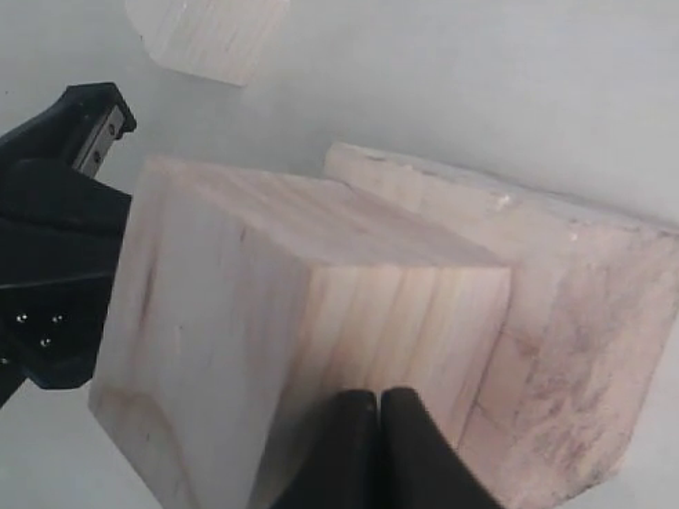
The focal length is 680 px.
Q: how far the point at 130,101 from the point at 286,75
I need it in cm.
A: 14.8 centimetres
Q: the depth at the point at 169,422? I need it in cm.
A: 13.5 centimetres
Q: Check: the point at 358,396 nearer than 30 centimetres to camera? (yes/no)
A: Yes
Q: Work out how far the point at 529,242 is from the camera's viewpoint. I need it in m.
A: 0.151 metres
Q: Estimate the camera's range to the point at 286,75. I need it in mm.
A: 328 millimetres
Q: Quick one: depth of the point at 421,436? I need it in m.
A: 0.097 metres
